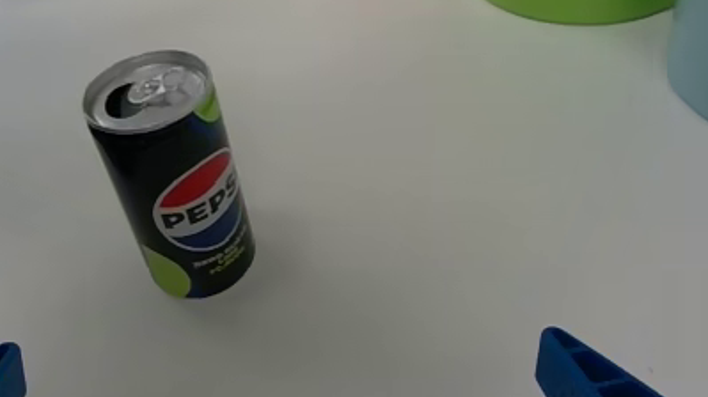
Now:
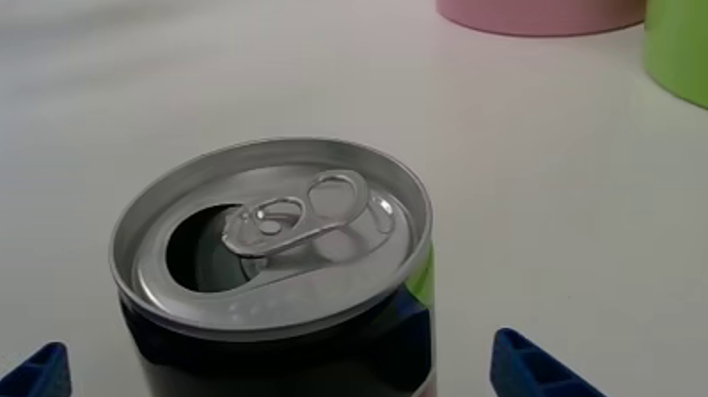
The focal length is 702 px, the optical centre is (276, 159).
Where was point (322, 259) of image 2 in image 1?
[168, 103]
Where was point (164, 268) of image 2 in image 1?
[103, 109]
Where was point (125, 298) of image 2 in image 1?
[88, 122]
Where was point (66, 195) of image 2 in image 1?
[59, 74]
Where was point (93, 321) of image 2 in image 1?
[82, 151]
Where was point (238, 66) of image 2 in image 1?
out of view
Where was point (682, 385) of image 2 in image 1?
[401, 172]
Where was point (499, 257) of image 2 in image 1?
[327, 106]
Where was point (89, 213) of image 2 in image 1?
[75, 85]
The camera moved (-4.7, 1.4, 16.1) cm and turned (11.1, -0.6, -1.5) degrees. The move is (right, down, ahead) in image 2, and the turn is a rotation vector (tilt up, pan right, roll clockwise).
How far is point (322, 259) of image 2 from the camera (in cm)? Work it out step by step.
Same point in image 1: (168, 103)
Lens distortion: small
With the camera's turn undone = (168, 103) rotated by (-11.1, 0.6, 1.5) degrees = (175, 237)
Shift in x = 175 - 322 = -147 px
Pixels from centre = 175 - 276 = -101 px
Depth = (focal length * move right - pixels from centre * move ahead) / shift = (702 * (-4.7) - (-101) * 16.1) / (-147) = (-3299.4 - (-1626.1)) / (-147) = -1673.3 / (-147) = 11.4 cm
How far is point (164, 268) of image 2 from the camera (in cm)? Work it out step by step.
Same point in image 1: (103, 109)
Lens distortion: small
With the camera's turn undone = (103, 109) rotated by (-11.1, 0.6, 1.5) degrees = (110, 241)
Shift in x = 110 - 164 = -54 px
Pixels from centre = 110 - 276 = -166 px
Depth = (focal length * move right - pixels from centre * move ahead) / shift = (702 * (-4.7) - (-166) * 16.1) / (-54) = (-3299.4 - (-2672.6)) / (-54) = -626.8 / (-54) = 11.6 cm
